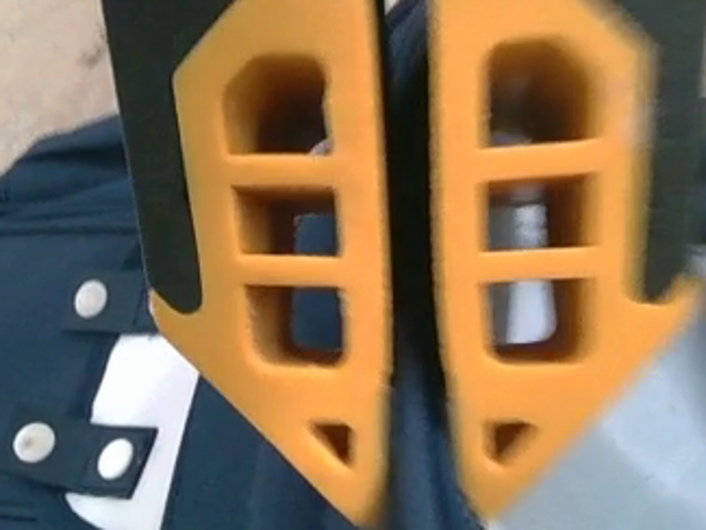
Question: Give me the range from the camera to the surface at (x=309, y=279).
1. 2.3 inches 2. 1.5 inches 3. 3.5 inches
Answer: 3

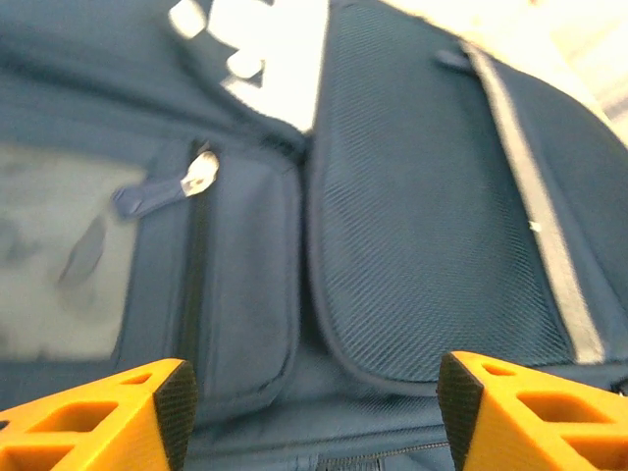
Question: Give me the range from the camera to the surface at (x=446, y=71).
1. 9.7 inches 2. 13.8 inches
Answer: 1

